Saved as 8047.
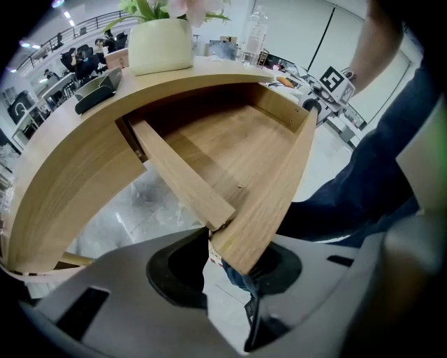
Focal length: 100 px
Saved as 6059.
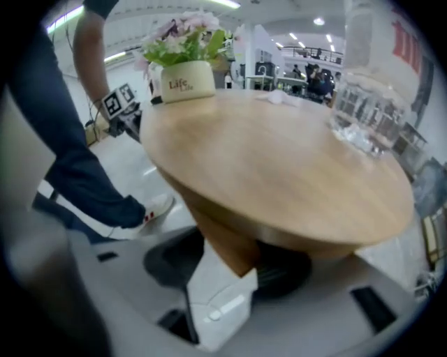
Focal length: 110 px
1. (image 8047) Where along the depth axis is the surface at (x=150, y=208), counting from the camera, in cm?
50.1
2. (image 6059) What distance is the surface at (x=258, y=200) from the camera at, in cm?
6.1
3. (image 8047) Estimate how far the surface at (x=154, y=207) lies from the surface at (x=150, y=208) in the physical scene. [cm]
2.2
